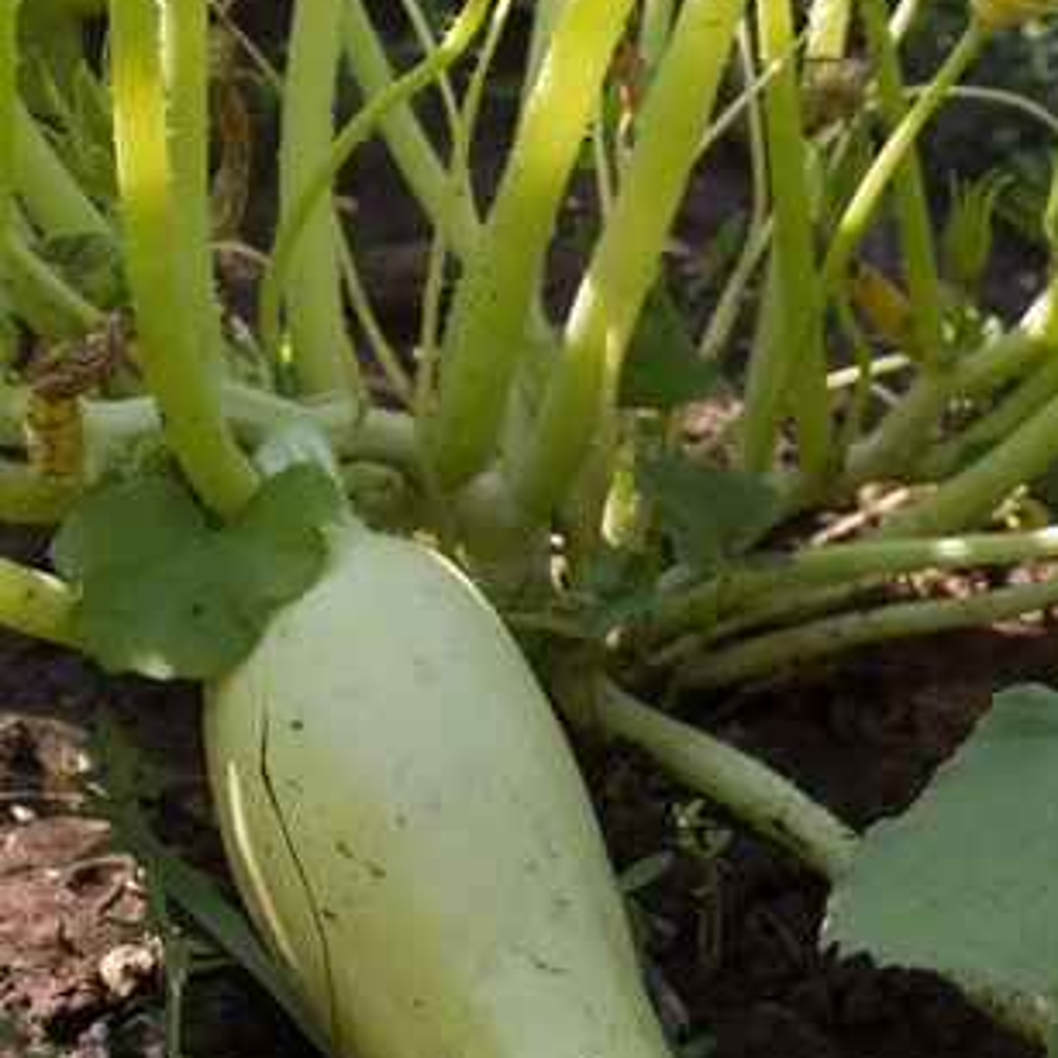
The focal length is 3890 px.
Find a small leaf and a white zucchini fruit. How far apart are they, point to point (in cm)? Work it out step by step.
Small leaf: pixel (191, 570), depth ≈ 99.5 cm
White zucchini fruit: pixel (477, 939), depth ≈ 96.0 cm
Offset in the image plane ≈ 11.7 cm
Depth offset = 99.5 − 96.0 = 3.5 cm
Total distance = √(offset in the image plane² + depth offset²) = √(11.7² + 3.5²) = 12.2 cm
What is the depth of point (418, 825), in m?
0.966
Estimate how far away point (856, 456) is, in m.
1.235
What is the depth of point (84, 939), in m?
1.046
